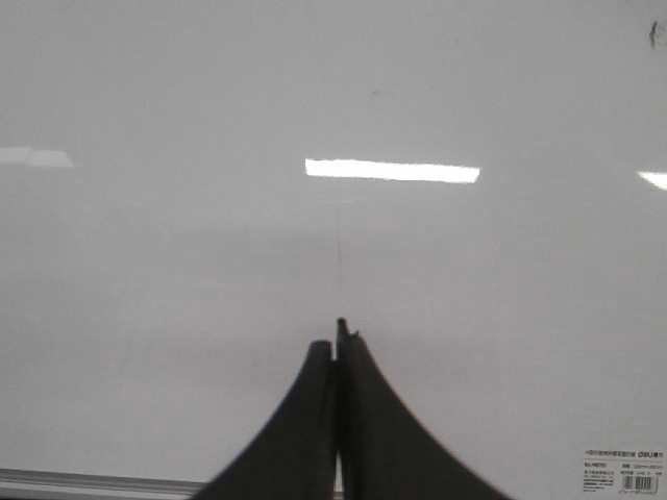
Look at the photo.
Let me know the depth of the point at <352, 317>. I need it in mm. Return JSON. Answer: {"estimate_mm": 302}
Estimate the camera's range to the point at <200, 192>. I need it in mm. Return JSON. Answer: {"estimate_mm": 306}
Could you estimate how far the point at <22, 479> is from the camera? I need it in mm. Return JSON. Answer: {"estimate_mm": 311}
State how much farther from the camera the point at <66, 358> is than the point at <459, 484>. I need it in mm. Return JSON. Answer: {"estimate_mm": 245}
So how far away from us is the point at <521, 388> in this picture? I need it in mm. Return JSON. Answer: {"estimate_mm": 301}
